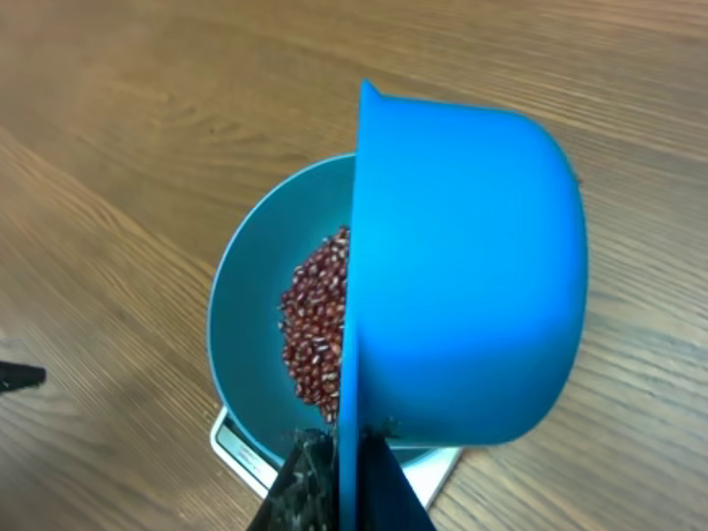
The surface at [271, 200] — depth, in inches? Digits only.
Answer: 12.0
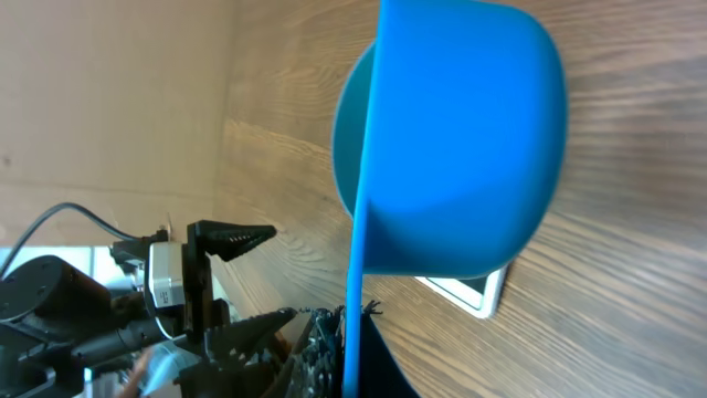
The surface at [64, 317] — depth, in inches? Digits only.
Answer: 11.2
